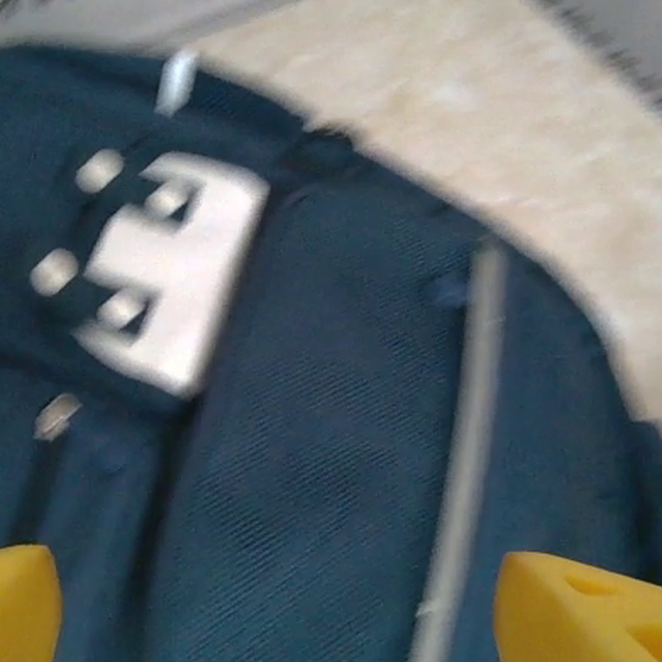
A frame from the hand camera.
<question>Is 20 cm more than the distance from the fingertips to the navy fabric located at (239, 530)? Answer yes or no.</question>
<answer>Yes</answer>
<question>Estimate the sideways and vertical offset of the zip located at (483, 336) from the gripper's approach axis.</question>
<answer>Move the gripper 9.3 cm to the right and 5.8 cm down.</answer>
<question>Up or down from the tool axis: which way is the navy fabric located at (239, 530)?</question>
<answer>It's down in the gripper's frame.</answer>
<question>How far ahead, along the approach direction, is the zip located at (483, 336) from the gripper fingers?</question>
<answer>20.2 cm along the approach axis.</answer>
